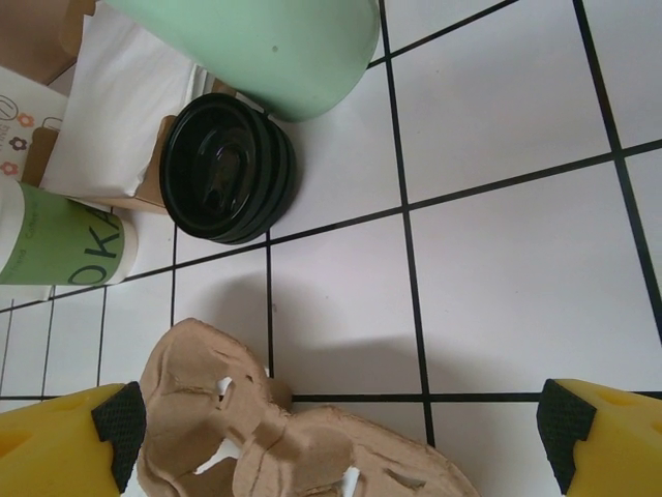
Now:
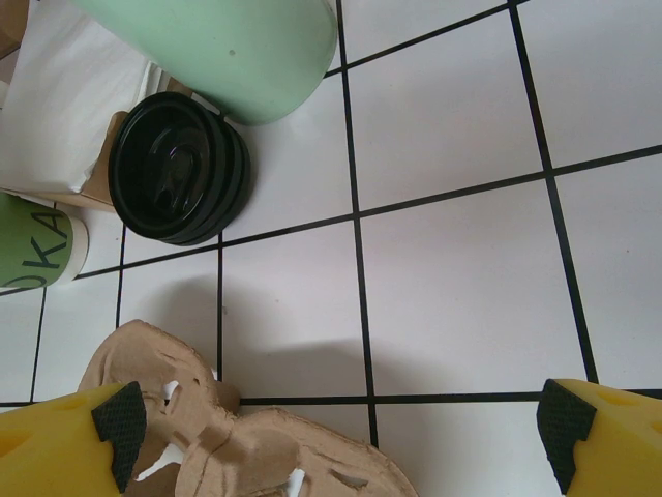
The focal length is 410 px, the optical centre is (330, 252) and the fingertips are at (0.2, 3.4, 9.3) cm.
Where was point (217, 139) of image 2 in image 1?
[262, 137]
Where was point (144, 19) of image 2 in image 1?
[189, 21]
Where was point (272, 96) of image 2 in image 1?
[315, 91]
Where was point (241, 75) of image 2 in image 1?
[284, 71]
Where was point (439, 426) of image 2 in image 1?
[502, 426]
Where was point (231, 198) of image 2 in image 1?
[277, 195]
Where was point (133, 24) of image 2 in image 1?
[179, 27]
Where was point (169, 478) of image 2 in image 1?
[226, 473]
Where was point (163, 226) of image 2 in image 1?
[213, 225]
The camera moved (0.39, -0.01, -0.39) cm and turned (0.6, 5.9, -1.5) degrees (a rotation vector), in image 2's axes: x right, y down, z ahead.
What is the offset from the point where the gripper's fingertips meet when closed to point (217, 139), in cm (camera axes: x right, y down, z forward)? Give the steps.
Same point in image 1: (262, 137)
Lens distortion: small
Without the rotation = (262, 137) rotated by (-0.6, -5.9, 1.5) degrees = (221, 137)
Parallax in x = 221 − 217 = 4 px, too small to triangulate
Depth ≈ 23.8 cm
Right of the camera = (x − centre x) × depth / focal length = (217 − 330) × 23.8 / 410 = -6.6 cm
Down from the camera = (y − centre y) × depth / focal length = (139 − 252) × 23.8 / 410 = -6.6 cm
From the fingertips = (right, down, depth) − fingertips = (-6.6, -6.6, 23.8) − (0.2, 3.4, 9.3) = (-6.8, -10.0, 14.5) cm
Between the fingers? no
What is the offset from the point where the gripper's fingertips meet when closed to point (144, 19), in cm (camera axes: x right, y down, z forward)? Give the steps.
Same point in image 1: (189, 21)
Lens distortion: small
Without the rotation = (189, 21) rotated by (-0.6, -5.9, 1.5) degrees = (147, 13)
Parallax in y = 13 − 19 = -6 px, too small to triangulate
Depth ≈ 19.7 cm
Right of the camera ≈ -9.1 cm
Down from the camera ≈ -11.4 cm
From the fingertips = (right, down, depth) − fingertips = (-9.1, -11.4, 19.7) − (0.2, 3.4, 9.3) = (-9.3, -14.8, 10.4) cm
Between the fingers? no
